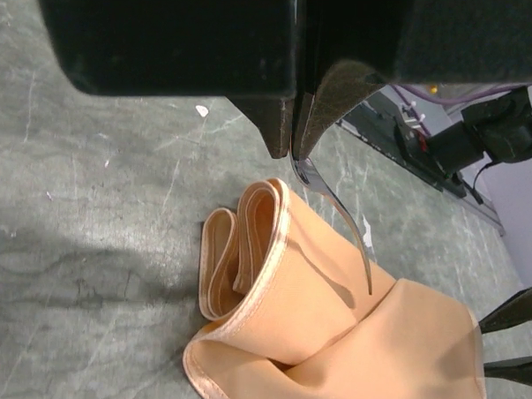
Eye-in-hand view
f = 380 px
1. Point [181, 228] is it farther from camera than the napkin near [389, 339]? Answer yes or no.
No
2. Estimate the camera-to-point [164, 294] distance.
6.7 inches
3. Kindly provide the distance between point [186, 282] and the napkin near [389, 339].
5.1 inches
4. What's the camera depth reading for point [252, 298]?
6.2 inches
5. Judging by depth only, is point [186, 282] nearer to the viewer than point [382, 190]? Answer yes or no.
Yes
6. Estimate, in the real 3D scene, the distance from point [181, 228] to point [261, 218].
1.6 inches
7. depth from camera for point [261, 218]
8.0 inches
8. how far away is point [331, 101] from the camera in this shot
3.4 inches
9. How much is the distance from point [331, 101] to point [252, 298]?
3.8 inches
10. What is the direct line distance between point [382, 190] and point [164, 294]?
11.4 inches
